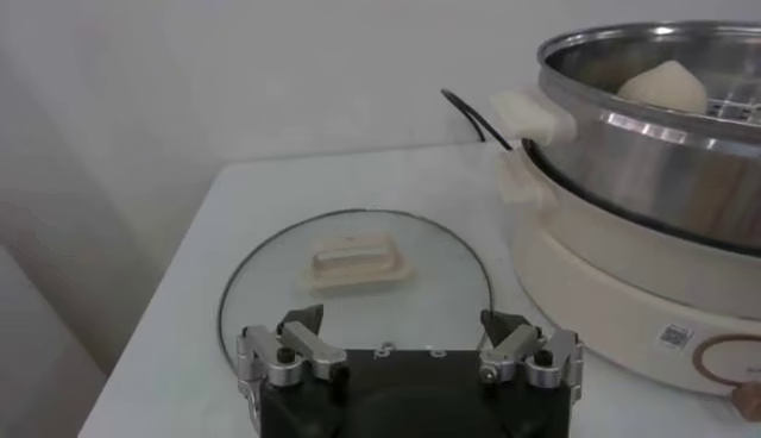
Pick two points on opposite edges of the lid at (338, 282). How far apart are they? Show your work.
Physical size ≈ 27.5 cm
Endpoints: (228, 287), (487, 276)
Size in pixels = √((487 - 228)² + (287 - 276)²) = 259 px
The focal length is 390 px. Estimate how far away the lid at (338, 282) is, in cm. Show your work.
Distance from the camera = focal length · physical size / size in pixels = 390 · 27.5 / 259 = 41.4 cm
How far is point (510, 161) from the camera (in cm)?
35.3
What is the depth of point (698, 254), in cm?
23.6
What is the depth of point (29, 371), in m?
0.547
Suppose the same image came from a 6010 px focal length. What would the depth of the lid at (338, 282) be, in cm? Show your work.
Distance from the camera = focal length · physical size / size in pixels = 6010 · 27.5 / 259 = 638.1 cm
